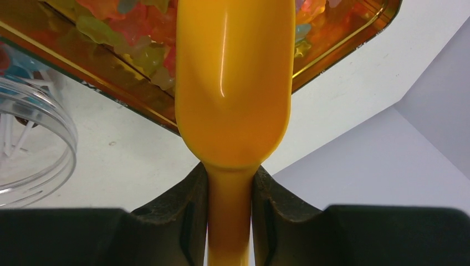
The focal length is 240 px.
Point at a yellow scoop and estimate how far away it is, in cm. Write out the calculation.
Position in the image: (235, 32)
Edges: (179, 131), (283, 133)
Size in the image = √((283 - 179)² + (133 - 131)²) = 104 px
Actual size ≈ 5.4 cm
Distance = focal length · actual size / size in the image = 240 · 5.4 / 104 = 12.5 cm
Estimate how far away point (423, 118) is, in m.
0.570
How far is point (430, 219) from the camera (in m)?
0.032
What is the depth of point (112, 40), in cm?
13.0
